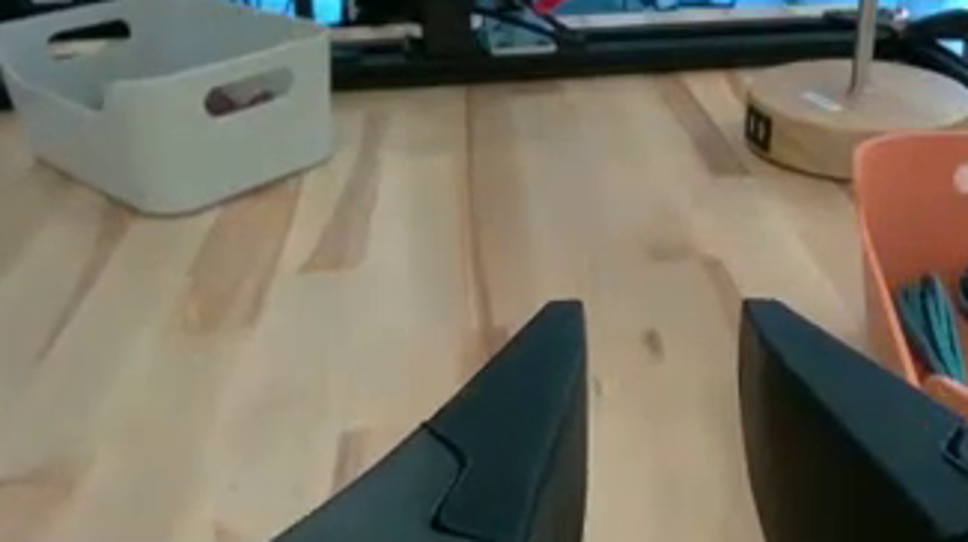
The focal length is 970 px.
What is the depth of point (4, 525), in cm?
32.0
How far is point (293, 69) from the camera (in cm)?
55.6
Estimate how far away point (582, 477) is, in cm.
8.9
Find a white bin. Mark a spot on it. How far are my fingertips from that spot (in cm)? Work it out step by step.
Where the fingertips would meet: at (685, 353), depth ≈ 10.9 cm
White bin: at (114, 105), depth ≈ 49.9 cm
Ahead = object depth − fingertip depth = 49.9 − 10.9 = 39.0 cm
Right of the fingertips ≈ -25.7 cm
Down from the fingertips ≈ -6.1 cm
Distance = √(ahead² + right² + down²) = √(39.0² + (-25.7)² + (-6.1)²) = 47.1 cm
